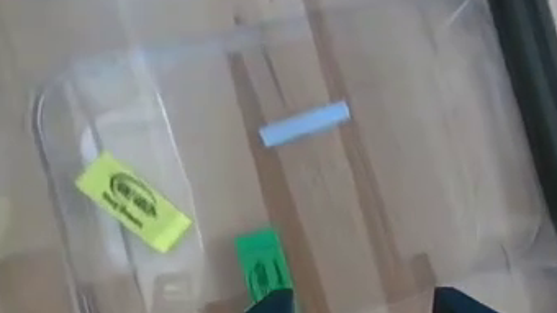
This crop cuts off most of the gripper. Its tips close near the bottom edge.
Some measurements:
Prompt: Determine whether the yellow eraser at pixel column 135, row 197 is within 7 centimetres of the end-effector fingertips. Return a boolean.
Response: False

Prompt: Find: distance between gripper tips and the green eraser at pixel column 262, row 269. No need to be exact.
Response: Around 14 centimetres.

